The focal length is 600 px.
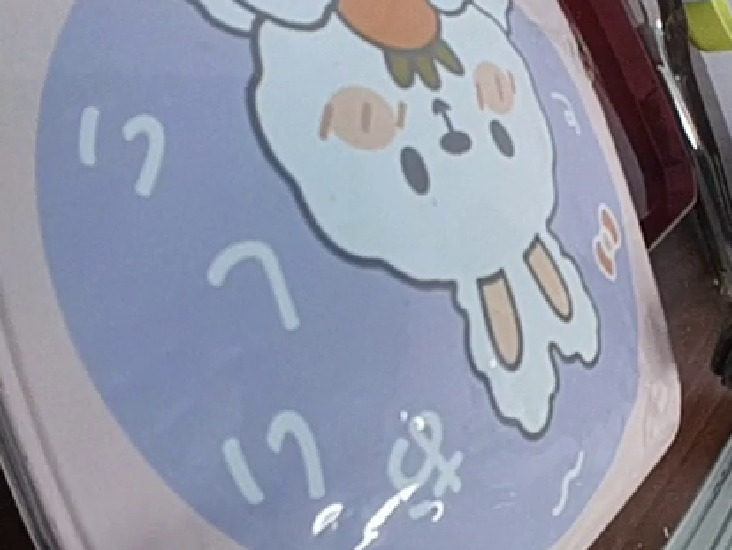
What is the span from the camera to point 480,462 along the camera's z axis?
0.105m

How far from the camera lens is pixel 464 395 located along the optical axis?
0.106 m

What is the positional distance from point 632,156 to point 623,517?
8.65 inches

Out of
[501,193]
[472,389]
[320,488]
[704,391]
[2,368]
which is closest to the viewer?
[2,368]

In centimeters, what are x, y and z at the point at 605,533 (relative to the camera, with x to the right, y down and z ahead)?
(10.6, 11.6, 23.4)

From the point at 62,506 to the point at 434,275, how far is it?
0.241 feet

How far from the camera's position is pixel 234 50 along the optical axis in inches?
3.75

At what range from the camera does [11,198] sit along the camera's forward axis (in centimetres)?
6.9

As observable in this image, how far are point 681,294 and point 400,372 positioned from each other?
315 millimetres

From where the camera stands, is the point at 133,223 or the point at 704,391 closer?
the point at 133,223

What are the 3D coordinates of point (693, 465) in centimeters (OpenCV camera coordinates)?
(19.7, 11.4, 30.8)

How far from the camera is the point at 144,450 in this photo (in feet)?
0.236

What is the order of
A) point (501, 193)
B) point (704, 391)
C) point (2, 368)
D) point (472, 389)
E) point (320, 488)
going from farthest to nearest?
point (704, 391) > point (501, 193) > point (472, 389) > point (320, 488) > point (2, 368)

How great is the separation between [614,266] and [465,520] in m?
0.091

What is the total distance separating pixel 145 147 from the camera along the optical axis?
0.082m

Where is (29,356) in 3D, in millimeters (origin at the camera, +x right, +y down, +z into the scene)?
(-42, 9, 66)

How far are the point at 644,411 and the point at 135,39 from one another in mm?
153

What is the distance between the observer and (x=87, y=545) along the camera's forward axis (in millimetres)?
64

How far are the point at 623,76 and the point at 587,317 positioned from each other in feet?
0.918

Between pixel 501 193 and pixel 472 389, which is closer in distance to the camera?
pixel 472 389

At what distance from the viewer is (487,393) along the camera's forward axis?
0.361 feet

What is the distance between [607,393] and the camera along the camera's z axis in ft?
0.455

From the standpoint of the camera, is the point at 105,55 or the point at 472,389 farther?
the point at 472,389
